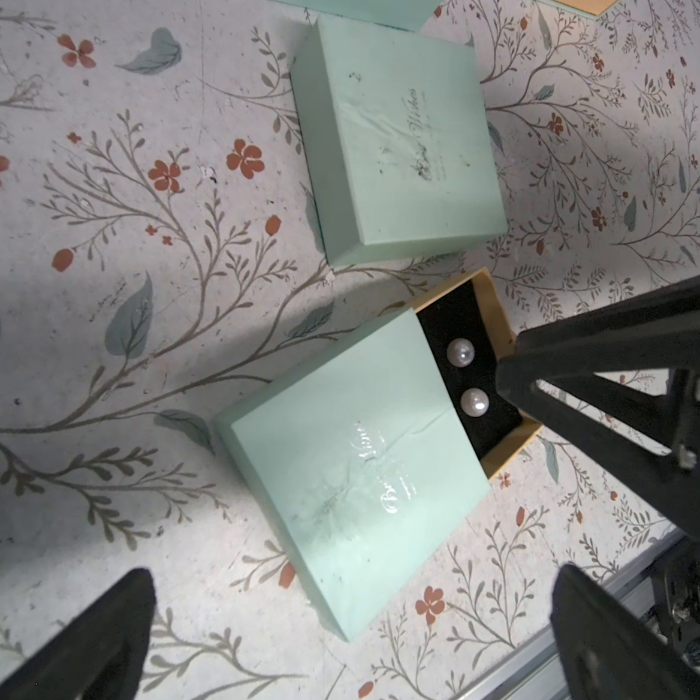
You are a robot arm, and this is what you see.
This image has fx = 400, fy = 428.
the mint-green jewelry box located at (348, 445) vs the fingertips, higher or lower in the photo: Higher.
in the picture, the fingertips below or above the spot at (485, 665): Above.
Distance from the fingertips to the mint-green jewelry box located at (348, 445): 0.067 m.
